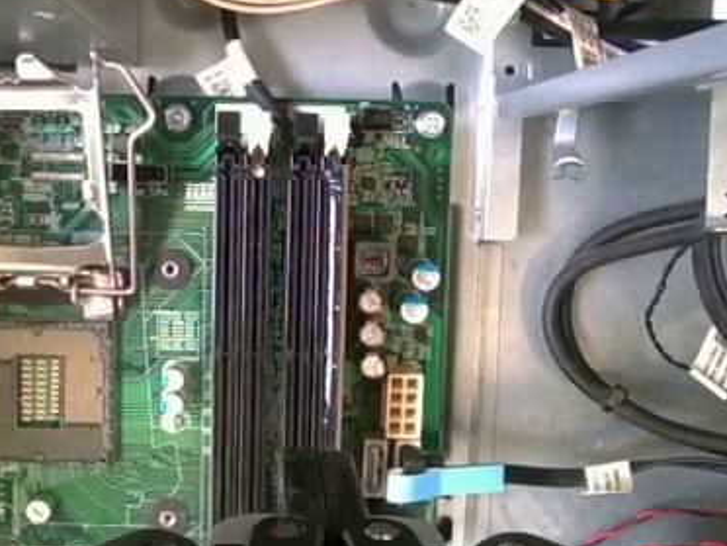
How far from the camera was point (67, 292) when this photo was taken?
21.3 cm

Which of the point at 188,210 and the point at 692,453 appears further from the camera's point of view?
the point at 692,453

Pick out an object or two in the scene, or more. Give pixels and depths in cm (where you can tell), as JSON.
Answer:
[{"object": "CPU socket", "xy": [40, 392], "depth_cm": 21.8}, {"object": "ram", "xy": [325, 284]}]

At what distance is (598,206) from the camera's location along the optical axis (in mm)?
249

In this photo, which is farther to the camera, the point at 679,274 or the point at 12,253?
the point at 679,274

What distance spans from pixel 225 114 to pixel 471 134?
77mm

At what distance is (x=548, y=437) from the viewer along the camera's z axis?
0.256 m

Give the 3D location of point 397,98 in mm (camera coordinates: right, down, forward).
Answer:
(10, -52, 230)

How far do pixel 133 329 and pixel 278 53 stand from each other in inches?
3.61

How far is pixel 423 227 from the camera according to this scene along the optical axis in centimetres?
22.8

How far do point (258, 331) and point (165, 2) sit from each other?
10.0cm

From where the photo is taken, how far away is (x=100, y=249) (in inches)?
8.25

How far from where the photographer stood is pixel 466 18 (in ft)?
0.651

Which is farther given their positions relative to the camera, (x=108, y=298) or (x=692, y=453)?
(x=692, y=453)

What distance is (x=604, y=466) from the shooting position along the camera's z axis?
0.241 m

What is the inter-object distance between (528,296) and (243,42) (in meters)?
0.117

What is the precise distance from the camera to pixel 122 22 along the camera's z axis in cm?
19.2

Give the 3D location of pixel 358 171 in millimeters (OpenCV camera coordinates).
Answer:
(-2, -29, 223)
